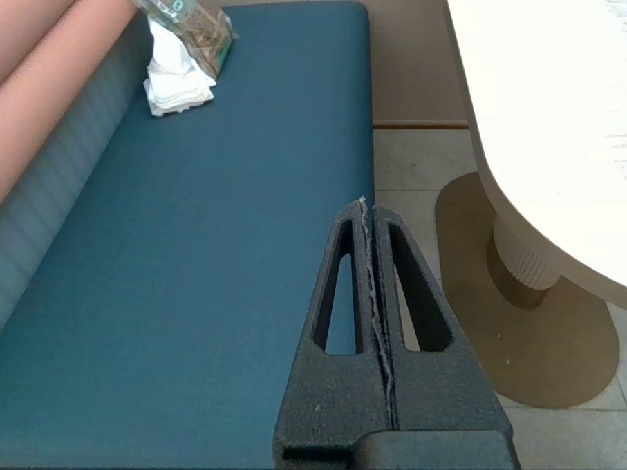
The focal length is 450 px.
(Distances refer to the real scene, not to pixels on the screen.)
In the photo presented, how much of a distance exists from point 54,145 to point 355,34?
78.3 cm

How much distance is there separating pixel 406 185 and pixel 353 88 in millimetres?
583

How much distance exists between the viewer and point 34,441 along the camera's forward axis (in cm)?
55.0

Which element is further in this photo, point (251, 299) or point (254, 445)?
point (251, 299)

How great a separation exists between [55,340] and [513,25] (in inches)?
28.21

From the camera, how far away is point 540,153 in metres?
0.37

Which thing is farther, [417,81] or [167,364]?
[417,81]

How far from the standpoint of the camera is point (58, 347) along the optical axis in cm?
62.9

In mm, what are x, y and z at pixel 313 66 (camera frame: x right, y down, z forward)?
(2, -403, 1079)

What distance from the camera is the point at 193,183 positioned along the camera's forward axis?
2.729 feet

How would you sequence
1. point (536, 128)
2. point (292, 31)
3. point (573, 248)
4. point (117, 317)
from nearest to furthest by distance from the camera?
point (573, 248)
point (536, 128)
point (117, 317)
point (292, 31)

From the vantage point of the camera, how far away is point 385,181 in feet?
5.06

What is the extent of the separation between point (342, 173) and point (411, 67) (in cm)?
89.1

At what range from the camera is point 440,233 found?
1.33m

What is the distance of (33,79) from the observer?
2.200 ft

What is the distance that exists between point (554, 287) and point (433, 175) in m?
0.56

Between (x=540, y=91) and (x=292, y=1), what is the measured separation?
1.11 meters

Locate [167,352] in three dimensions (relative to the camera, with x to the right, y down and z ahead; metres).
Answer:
(-0.196, 0.159, 0.613)

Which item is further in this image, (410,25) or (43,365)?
(410,25)

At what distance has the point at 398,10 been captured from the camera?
1388mm

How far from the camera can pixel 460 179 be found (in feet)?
4.80

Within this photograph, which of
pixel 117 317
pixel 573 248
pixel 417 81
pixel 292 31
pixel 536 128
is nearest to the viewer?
pixel 573 248

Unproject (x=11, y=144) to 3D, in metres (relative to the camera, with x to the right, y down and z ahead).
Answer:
(-0.408, -0.123, 0.616)
